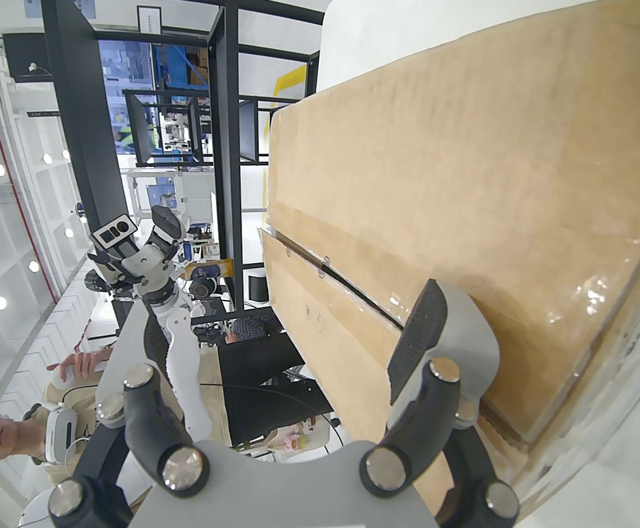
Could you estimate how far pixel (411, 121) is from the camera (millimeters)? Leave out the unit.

117

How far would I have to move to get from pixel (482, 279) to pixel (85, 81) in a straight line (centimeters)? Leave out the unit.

85.8

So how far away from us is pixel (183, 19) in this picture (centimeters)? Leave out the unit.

272.5

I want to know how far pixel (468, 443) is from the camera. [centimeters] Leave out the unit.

7.5

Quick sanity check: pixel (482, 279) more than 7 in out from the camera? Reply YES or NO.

NO

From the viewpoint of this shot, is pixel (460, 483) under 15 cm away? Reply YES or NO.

YES

